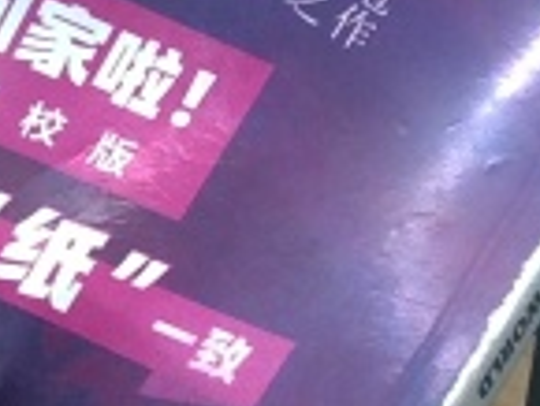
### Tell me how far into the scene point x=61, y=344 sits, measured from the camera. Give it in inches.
3.7 in

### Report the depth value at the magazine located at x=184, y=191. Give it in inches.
4.0 in

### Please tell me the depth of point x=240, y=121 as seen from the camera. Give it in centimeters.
10.5 cm

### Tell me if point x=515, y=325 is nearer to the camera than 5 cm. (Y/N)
N

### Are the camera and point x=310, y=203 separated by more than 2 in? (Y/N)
Y

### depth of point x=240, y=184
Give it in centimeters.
10.3 cm

